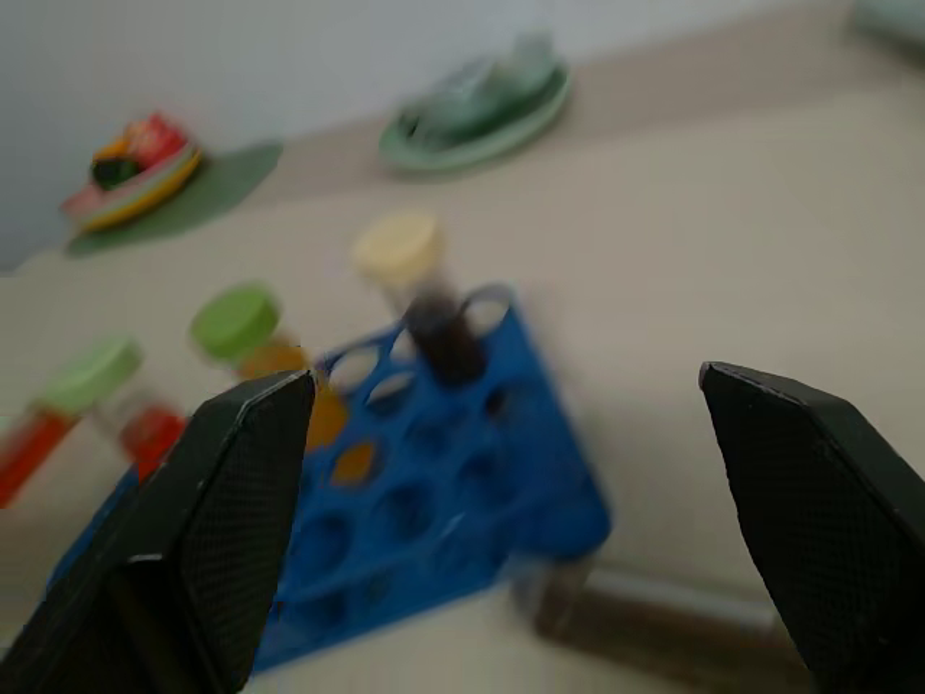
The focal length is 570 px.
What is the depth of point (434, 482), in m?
0.216
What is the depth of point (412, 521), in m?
0.208
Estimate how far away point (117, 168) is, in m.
0.747
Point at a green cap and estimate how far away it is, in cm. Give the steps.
Location: (239, 318)
Endpoints: (203, 347), (272, 295)
Size in the image = sqrt((272 - 203)^2 + (347 - 295)^2) = 86 px
Actual size ≈ 3.1 cm
Depth = focal length * actual size / size in the image = 570 * 3.1 / 86 = 20.5 cm
